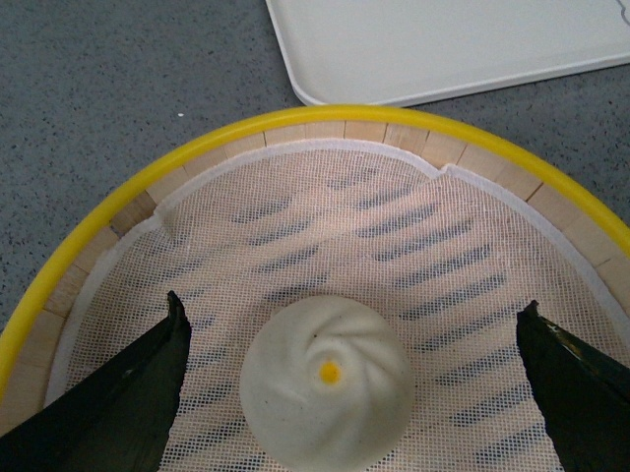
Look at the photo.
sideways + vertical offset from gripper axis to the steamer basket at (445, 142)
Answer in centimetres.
It's 4.4 centimetres right and 2.5 centimetres up.
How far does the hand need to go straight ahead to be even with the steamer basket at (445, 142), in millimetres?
79 millimetres from the fingertips.
